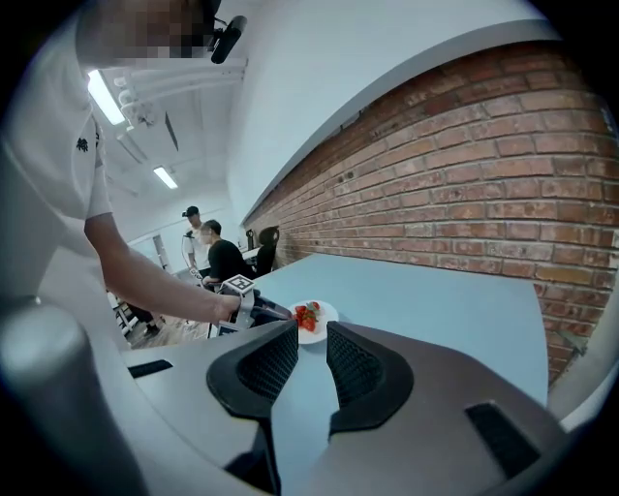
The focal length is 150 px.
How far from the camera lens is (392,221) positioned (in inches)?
21.45

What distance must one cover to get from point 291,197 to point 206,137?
252.3 cm

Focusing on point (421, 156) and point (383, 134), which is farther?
point (383, 134)

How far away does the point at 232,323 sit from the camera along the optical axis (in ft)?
0.859

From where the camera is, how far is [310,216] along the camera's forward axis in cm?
105.3

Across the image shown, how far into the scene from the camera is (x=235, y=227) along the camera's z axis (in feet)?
13.167

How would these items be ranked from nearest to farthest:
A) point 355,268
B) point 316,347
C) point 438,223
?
1. point 316,347
2. point 438,223
3. point 355,268

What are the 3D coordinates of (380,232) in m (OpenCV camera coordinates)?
(0.315, -0.071, 0.614)

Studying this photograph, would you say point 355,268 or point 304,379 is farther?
point 355,268

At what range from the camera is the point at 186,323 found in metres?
1.815

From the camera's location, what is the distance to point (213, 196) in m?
3.712

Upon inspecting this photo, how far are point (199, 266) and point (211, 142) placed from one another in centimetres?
243.3

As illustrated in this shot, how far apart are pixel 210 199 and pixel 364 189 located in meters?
4.530

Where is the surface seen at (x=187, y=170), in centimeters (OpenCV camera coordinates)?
(-295.1, -188.6, 268.8)

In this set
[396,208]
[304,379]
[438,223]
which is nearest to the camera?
[304,379]

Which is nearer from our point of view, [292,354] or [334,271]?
[292,354]

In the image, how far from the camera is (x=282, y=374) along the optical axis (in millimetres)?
82

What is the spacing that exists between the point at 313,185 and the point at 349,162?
0.327 meters

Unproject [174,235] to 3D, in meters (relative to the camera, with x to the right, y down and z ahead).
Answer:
(-3.808, -0.341, 3.285)

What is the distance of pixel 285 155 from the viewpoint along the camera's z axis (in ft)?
2.660

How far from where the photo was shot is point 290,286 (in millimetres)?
690

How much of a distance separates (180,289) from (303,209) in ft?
3.171

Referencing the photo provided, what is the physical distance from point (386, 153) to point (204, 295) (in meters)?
0.717
